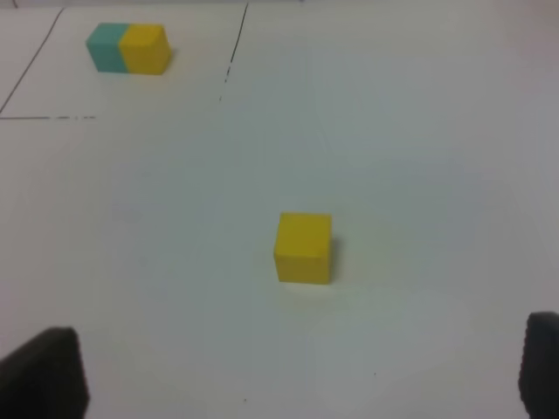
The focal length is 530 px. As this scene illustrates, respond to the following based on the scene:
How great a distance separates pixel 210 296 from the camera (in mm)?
411

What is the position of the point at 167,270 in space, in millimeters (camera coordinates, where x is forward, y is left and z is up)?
(430, 92, -48)

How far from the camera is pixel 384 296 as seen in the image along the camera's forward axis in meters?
0.397

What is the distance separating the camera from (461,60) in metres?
0.563

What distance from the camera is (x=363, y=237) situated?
43.2cm

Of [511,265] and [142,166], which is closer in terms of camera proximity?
[511,265]

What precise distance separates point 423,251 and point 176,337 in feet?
0.653

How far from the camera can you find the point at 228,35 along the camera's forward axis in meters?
0.634

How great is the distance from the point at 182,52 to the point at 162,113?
0.106 metres

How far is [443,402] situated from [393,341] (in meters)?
0.050

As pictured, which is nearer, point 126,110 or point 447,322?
point 447,322

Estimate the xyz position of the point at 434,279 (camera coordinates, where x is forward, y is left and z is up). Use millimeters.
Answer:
(402, -115, -52)

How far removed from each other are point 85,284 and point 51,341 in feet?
1.119

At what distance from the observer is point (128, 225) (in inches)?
18.22

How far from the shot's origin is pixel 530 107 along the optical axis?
50.9cm

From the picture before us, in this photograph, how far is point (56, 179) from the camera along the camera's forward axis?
1.662ft

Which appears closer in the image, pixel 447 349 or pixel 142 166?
pixel 447 349

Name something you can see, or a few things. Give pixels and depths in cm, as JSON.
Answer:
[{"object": "loose yellow block", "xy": [303, 249], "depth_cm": 38.7}]
